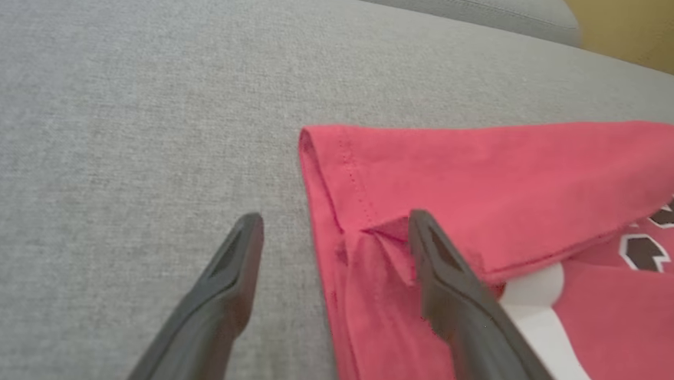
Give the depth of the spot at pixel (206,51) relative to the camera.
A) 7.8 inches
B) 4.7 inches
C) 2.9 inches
A
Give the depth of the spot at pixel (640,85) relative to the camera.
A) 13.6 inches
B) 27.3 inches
A
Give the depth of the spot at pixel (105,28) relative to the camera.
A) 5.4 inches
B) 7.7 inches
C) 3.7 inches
B
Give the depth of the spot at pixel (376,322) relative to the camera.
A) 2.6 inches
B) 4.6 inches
B
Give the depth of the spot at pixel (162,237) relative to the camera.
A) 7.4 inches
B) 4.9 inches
B
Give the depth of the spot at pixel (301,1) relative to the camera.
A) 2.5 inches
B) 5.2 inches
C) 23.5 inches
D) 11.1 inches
D
